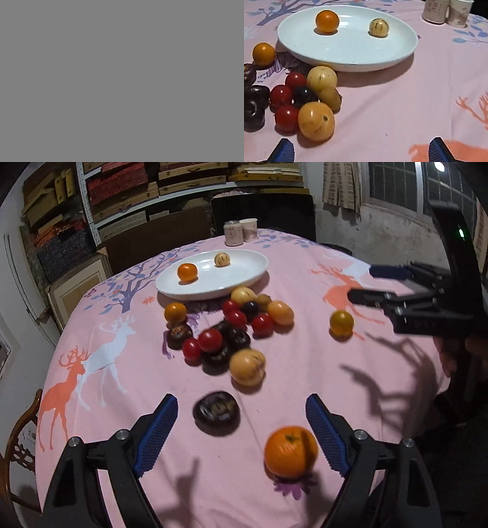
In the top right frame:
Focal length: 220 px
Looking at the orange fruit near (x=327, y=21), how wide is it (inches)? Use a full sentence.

The breadth of the orange fruit near (x=327, y=21) is about 1.9 in.

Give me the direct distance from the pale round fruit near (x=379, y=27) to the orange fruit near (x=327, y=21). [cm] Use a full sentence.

The vector from the pale round fruit near (x=379, y=27) to the orange fruit near (x=327, y=21) has a length of 10.2 cm.

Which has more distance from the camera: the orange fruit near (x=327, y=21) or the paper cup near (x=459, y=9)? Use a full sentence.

As for the paper cup near (x=459, y=9) and the orange fruit near (x=327, y=21), the farther away is the paper cup.

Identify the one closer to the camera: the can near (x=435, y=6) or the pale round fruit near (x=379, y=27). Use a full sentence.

When the can near (x=435, y=6) and the pale round fruit near (x=379, y=27) are compared by distance to the camera, the closer is the pale round fruit.

